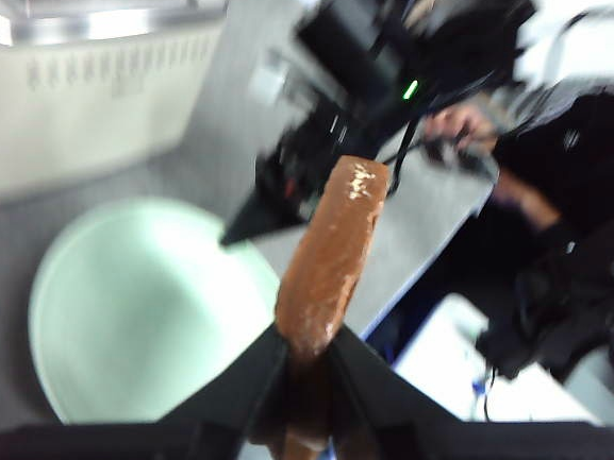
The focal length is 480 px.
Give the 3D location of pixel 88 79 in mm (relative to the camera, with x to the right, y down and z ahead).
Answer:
(-158, -110, 352)

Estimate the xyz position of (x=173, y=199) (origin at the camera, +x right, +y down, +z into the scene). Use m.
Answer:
(-0.136, -0.032, 0.495)

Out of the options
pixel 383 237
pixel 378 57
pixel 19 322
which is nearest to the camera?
pixel 378 57

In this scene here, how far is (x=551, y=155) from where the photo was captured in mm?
906

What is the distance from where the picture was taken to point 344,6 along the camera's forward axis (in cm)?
29.0

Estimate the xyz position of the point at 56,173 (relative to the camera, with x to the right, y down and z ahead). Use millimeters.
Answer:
(-213, -48, 414)

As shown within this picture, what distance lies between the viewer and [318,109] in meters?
0.342

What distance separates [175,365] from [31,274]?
0.136 metres

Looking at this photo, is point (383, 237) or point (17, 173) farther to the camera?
point (383, 237)

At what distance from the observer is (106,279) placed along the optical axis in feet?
1.283

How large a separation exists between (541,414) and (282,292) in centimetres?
53.3

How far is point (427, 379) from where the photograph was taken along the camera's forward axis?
512mm

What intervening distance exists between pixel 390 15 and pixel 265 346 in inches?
10.21

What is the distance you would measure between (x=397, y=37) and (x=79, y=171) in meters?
0.298

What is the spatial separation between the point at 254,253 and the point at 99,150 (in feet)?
0.551

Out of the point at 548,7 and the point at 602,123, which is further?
the point at 602,123

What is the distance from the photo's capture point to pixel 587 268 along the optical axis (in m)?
0.479

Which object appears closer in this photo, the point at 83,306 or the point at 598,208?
the point at 83,306

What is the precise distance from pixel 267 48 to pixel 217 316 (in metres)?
0.534

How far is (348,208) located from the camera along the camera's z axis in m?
0.119

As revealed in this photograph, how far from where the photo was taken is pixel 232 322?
16.47 inches

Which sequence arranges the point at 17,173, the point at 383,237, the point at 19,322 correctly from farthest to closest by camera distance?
the point at 383,237
the point at 17,173
the point at 19,322

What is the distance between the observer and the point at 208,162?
0.557m
